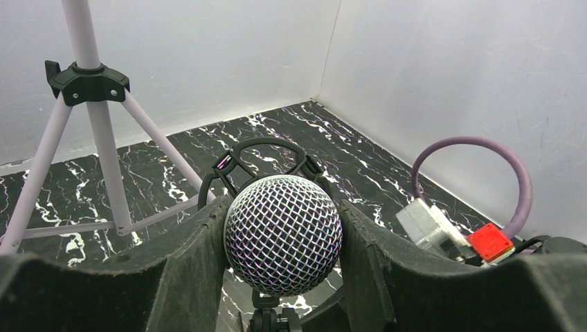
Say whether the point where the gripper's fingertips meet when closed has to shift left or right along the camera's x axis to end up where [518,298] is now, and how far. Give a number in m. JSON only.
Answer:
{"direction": "right", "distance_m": 0.026}

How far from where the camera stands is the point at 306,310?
7.0 cm

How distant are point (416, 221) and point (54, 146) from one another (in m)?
0.321

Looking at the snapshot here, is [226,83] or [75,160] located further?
[226,83]

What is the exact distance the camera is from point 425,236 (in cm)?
20.2

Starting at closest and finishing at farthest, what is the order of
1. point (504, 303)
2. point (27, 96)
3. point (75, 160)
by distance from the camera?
point (504, 303), point (27, 96), point (75, 160)

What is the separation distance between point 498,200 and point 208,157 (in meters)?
0.671

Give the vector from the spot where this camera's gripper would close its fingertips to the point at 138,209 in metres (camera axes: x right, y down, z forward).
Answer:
(-0.248, 0.051, 0.348)

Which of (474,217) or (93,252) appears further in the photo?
(474,217)

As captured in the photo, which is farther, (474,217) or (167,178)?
(474,217)

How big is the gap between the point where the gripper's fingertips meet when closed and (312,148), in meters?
0.605

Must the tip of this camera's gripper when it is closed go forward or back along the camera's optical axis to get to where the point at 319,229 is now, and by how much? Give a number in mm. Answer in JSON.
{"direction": "back", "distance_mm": 44}

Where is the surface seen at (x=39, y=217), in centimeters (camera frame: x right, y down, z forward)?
(-37.8, 7.4, 44.9)

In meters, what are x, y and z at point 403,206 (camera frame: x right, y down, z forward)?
(0.249, 0.081, 0.647)

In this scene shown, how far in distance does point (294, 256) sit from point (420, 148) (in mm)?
772

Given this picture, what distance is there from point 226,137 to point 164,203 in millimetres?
242

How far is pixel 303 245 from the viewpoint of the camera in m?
0.087

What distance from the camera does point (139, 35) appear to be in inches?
21.40

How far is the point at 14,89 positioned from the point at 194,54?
308mm

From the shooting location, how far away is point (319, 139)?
0.789m

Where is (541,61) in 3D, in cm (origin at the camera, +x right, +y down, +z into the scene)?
(48.3, -20.5, 56.2)

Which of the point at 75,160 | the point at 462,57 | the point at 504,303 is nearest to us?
the point at 504,303

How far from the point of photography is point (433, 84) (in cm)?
71.9

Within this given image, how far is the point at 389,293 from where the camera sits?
0.102 feet

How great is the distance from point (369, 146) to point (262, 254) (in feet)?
2.506

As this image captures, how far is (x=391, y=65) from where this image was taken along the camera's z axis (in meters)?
0.781

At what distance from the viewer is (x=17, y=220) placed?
0.905ft
